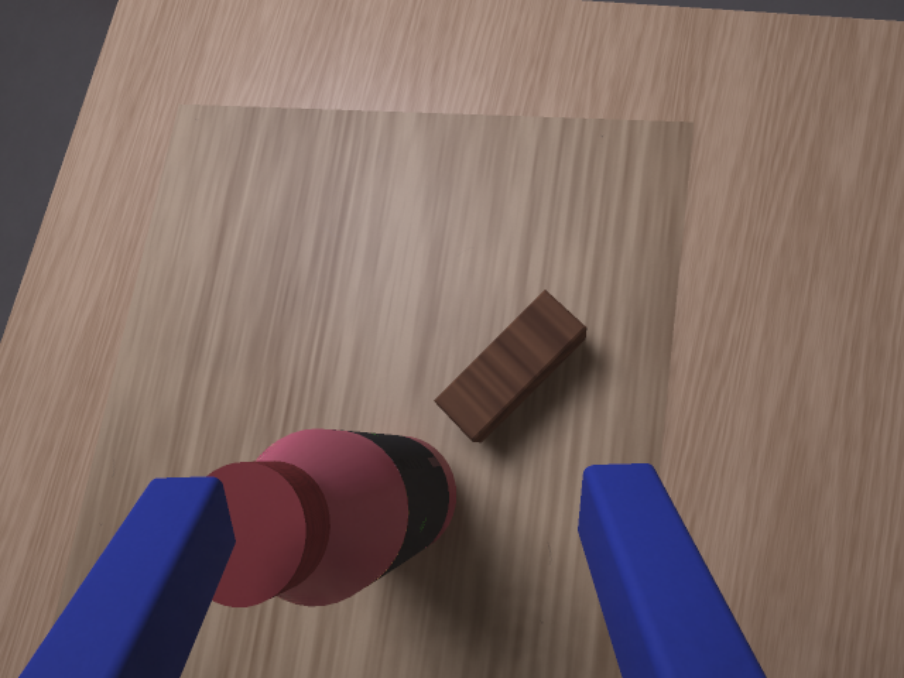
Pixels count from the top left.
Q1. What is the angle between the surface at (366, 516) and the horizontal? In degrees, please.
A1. 67

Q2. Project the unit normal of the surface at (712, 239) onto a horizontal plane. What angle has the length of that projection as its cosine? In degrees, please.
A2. 90

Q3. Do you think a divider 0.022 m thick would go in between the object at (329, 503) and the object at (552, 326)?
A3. no

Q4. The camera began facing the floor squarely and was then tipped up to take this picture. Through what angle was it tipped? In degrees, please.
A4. 16

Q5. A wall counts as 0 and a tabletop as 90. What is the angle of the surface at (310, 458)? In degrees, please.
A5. 23

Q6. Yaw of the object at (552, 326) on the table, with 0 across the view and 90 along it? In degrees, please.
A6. 44

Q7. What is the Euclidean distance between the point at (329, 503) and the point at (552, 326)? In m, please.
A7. 0.112

